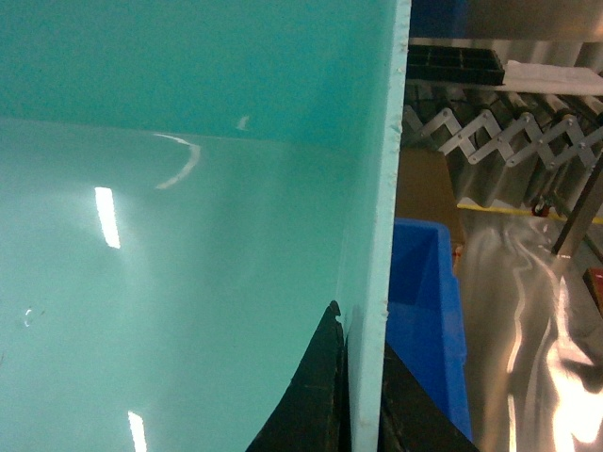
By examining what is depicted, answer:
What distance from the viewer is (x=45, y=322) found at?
0.17 m

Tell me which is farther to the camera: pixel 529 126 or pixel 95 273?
pixel 529 126

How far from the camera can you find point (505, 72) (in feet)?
4.78

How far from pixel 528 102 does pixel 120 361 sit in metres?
1.55

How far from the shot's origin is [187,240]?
0.18 m

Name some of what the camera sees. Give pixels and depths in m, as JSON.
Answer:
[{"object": "folding gate", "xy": [499, 137], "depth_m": 1.308}]

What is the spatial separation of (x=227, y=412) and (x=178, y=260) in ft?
0.24

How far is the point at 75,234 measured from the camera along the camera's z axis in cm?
18.9

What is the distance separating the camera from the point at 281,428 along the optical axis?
0.06 m

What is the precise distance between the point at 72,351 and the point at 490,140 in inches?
56.19

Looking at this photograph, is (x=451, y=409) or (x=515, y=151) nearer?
(x=451, y=409)

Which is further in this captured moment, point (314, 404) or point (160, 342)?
point (160, 342)

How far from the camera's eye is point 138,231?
18.7cm

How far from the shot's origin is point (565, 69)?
4.939ft

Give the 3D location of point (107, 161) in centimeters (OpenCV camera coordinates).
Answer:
(-10.6, -3.9, 19.8)

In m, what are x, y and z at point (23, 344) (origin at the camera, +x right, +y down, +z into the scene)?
(-0.129, 0.050, 0.170)

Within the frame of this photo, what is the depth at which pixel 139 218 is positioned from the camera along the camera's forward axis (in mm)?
189

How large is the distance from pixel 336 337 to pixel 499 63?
165.5cm
